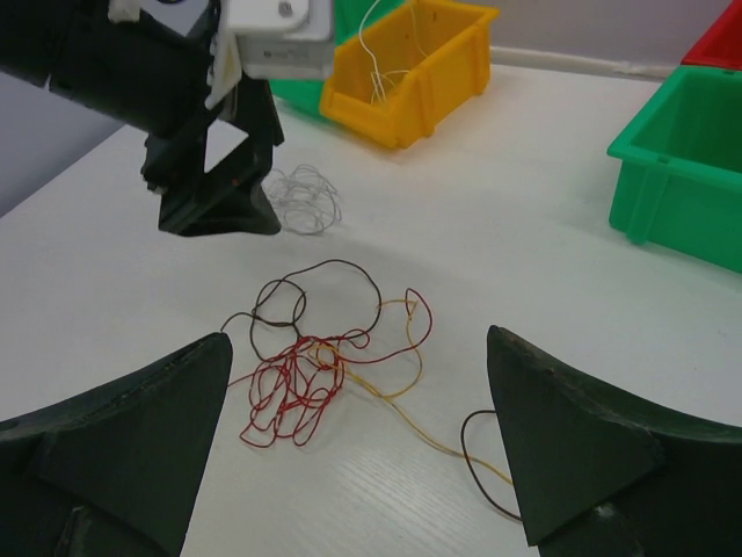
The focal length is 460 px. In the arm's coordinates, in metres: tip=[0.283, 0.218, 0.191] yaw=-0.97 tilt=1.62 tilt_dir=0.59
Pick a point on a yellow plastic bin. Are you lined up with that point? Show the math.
Yellow plastic bin: pixel (431, 58)
Going straight down, the gripper lands at: (430, 504)
Error right in the image: about 0.049 m
Error up in the image: about 0.372 m
Image right, in the arm's axes = (cos(yaw), sin(yaw)) = (cos(-0.97), sin(-0.97)) = (0.565, -0.825)
Image up, in the arm's axes = (-sin(yaw), cos(yaw)) = (0.825, 0.565)
Move = error right * image right + error up * image up = 0.049 * (0.565, -0.825) + 0.372 * (0.825, 0.565) = (0.335, 0.170) m
Goal = tip + move = (0.283, 0.218) + (0.335, 0.170) = (0.618, 0.388) m
Length of the move = sqrt(0.335^2 + 0.170^2) = 0.376 m
Lined up (within 0.02 m)? 0.376 >= 0.02, so no
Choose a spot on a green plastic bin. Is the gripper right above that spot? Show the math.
Green plastic bin: pixel (678, 190)
Going straight down, the gripper lands at: (430, 504)
Error right in the image: about 0.188 m
Error up in the image: about 0.160 m
Image right, in the arm's axes = (cos(yaw), sin(yaw)) = (cos(-0.97), sin(-0.97)) = (0.565, -0.825)
Image up, in the arm's axes = (-sin(yaw), cos(yaw)) = (0.825, 0.565)
Move = error right * image right + error up * image up = 0.188 * (0.565, -0.825) + 0.160 * (0.825, 0.565) = (0.238, -0.065) m
Goal = tip + move = (0.283, 0.218) + (0.238, -0.065) = (0.521, 0.153) m
Length of the move = sqrt(0.238^2 + (-0.065)^2) = 0.247 m
Lined up (within 0.02 m)? 0.247 >= 0.02, so no
